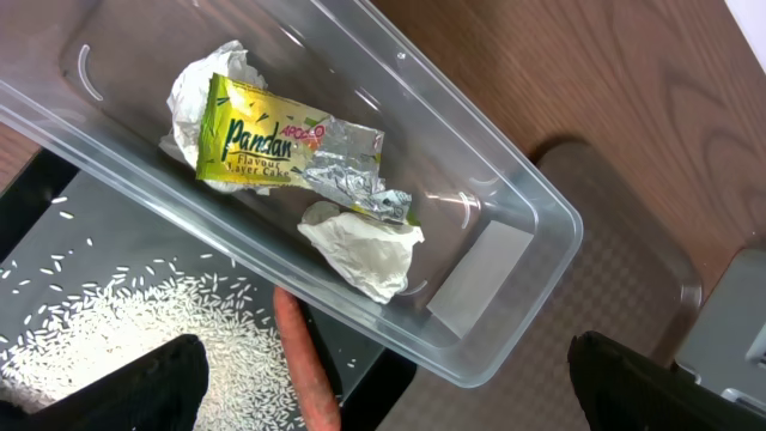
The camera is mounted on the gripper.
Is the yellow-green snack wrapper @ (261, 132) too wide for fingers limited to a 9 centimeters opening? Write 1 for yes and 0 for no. 0
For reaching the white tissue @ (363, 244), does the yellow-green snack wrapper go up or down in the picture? down
